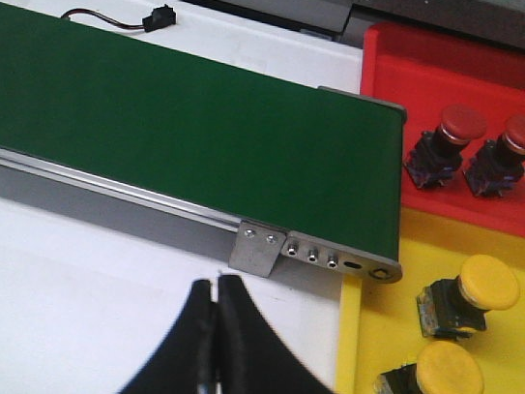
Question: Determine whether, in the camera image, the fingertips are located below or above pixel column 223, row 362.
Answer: The fingertips appear above pixel column 223, row 362 in the camera image.

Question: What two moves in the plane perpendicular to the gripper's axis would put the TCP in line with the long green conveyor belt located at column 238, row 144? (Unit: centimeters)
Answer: The alignment correction needed for the long green conveyor belt located at column 238, row 144 in the gripper frame is 1.9 centimeters right and 2.9 centimeters down.

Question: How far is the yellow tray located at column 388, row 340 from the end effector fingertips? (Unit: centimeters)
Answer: Something like 28.9 centimeters.

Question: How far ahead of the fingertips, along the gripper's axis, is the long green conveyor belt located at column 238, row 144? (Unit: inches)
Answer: The long green conveyor belt located at column 238, row 144: 10.2 inches.

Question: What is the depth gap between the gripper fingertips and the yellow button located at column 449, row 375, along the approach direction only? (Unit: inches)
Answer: Approx. 4.7 inches.

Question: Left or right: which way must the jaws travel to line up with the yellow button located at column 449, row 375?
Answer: right

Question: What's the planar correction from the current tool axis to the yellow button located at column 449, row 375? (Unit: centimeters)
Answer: The in-plane displacement from the gripper axis to the yellow button located at column 449, row 375 amounts to 13.4 centimeters right and 12.9 centimeters down.

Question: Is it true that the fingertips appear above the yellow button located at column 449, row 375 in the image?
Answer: Yes.

